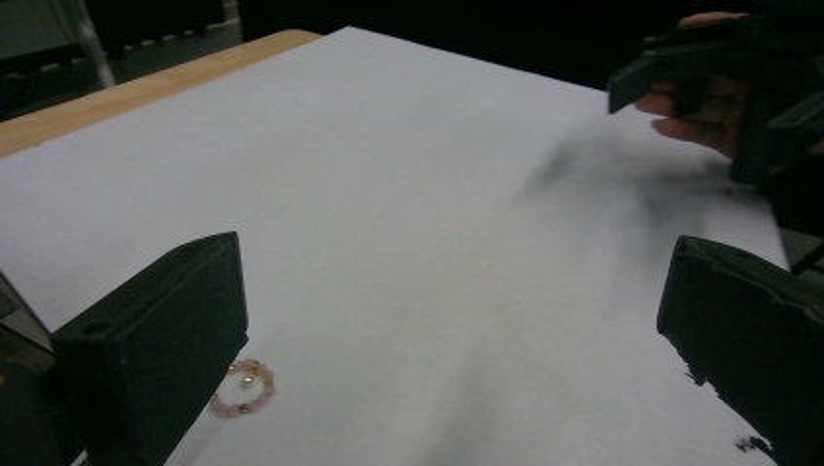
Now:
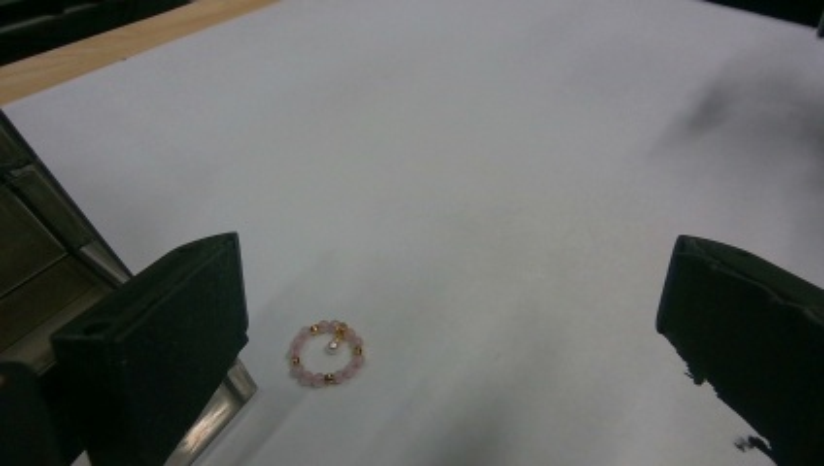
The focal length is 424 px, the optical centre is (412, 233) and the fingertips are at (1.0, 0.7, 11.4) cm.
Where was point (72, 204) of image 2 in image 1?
[2, 276]
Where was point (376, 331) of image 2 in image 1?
[288, 364]
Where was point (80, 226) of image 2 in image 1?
[7, 295]
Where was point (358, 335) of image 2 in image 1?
[269, 369]
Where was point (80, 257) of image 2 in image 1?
[6, 325]
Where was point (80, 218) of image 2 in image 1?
[8, 287]
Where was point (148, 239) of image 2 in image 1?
[69, 307]
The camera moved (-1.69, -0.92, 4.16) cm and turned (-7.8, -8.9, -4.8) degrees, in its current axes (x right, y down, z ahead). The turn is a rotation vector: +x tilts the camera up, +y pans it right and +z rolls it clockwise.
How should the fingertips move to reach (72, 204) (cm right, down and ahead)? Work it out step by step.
Match in image 1: (2, 276)
Lens distortion: small
With the camera's turn undone = (2, 276) rotated by (7.8, 8.9, 4.8) degrees = (114, 189)
Parallax in x = 114 - 72 = 42 px
Pixels from centre = 114 - 412 = -298 px
Depth = (focal length * move right - pixels from centre * move ahead) / parallax = (424 * (-1.69) - (-298) * 4.16) / 42 = (-716.56 - (-1239.68)) / 42 = 523.12 / 42 = 12.5 cm
Right of the camera = (x - centre x) * depth / focal length = (72 - 412) * 12.5 / 424 = -10.0 cm
Down from the camera = (y - centre y) * depth / focal length = (204 - 233) * 12.5 / 424 = -0.9 cm
Offset = (right, down, depth) - fingertips = (-10.0, -0.9, 12.5) - (1.0, 0.7, 11.4) = (-11.0, -1.6, 1.1) cm
If I closed now, would that point be between the fingertips? no
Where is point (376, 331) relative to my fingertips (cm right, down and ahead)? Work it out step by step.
Match in image 1: (288, 364)
Lens distortion: small
With the camera's turn undone = (288, 364) rotated by (7.8, 8.9, 4.8) degrees = (352, 292)
Parallax in y = 292 - 331 = -39 px
Pixels from centre = 292 - 233 = 59 px
Depth = (focal length * move down - pixels from centre * move ahead) / parallax = (424 * (-0.92) - 59 * 4.16) / (-39) = (-390.08 - 245.44) / (-39) = -635.52 / (-39) = 16.3 cm
Right of the camera = (x - centre x) * depth / focal length = (376 - 412) * 16.3 / 424 = -1.4 cm
Down from the camera = (y - centre y) * depth / focal length = (331 - 233) * 16.3 / 424 = 3.8 cm
Offset = (right, down, depth) - fingertips = (-1.4, 3.8, 16.3) - (1.0, 0.7, 11.4) = (-2.4, 3.1, 4.9) cm
If I closed now, would that point be between the fingertips? no
